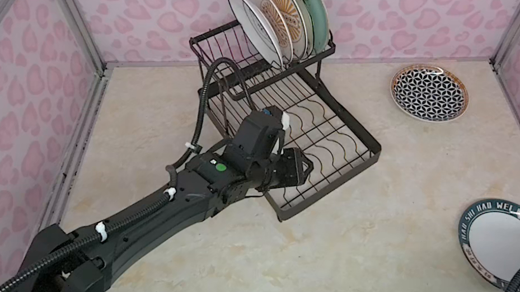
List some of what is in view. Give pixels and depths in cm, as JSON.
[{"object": "small orange sunburst plate", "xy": [262, 3], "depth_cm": 83.2}, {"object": "teal plate with flower", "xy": [316, 6], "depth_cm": 85.9}, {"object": "navy geometric pattern plate", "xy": [434, 94], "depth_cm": 114.6}]
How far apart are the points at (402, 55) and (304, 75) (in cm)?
33.2
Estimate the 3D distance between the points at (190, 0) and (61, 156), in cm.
52.5
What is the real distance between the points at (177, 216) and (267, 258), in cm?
41.3
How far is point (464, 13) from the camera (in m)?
1.139
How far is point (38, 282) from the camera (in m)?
0.434
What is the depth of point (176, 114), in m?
1.114
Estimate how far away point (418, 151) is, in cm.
104.0
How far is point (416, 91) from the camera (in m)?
1.153
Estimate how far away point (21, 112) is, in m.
0.931
